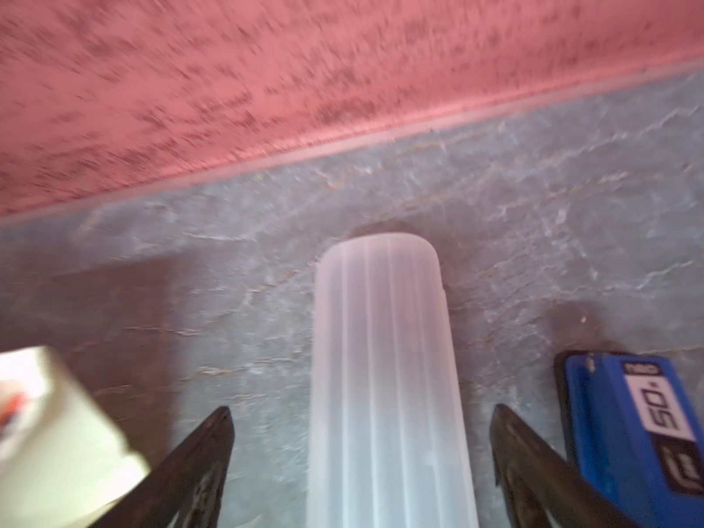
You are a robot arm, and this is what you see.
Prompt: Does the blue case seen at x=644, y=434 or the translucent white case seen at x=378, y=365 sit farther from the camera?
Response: The translucent white case is farther.

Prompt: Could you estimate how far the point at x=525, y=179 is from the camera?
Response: Depth: 191mm.

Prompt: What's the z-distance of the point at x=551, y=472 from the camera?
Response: It's roughly 68mm from the lens.

